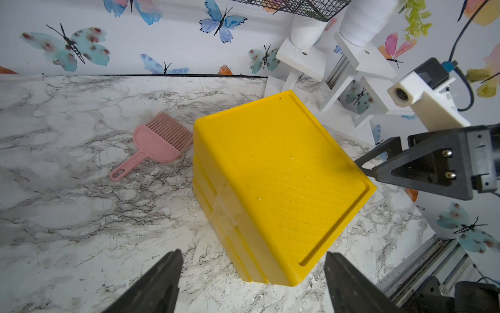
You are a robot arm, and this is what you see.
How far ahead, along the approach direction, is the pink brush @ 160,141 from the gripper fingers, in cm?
Roughly 33.1 centimetres
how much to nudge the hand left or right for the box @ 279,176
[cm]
3.2 centimetres to the right
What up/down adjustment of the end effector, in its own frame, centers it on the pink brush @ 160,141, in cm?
6.6 centimetres down
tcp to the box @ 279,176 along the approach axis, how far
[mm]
Roughly 120 millimetres
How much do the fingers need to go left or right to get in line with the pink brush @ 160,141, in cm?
22.2 centimetres to the left
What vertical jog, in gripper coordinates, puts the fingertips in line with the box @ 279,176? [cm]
2.6 centimetres down
